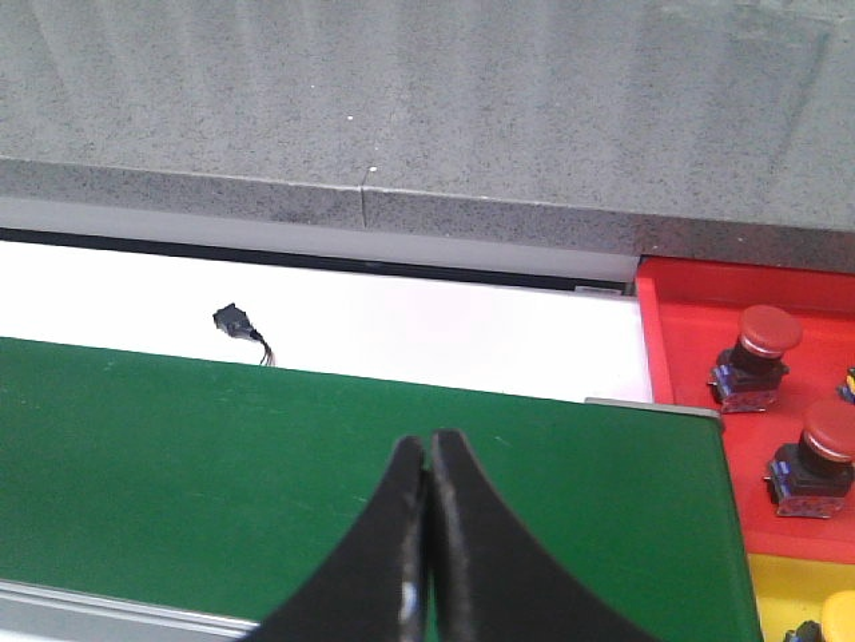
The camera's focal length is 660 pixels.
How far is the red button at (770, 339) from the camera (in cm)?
44.0
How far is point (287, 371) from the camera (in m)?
0.41
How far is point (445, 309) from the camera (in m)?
0.55
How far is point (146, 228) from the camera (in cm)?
58.6
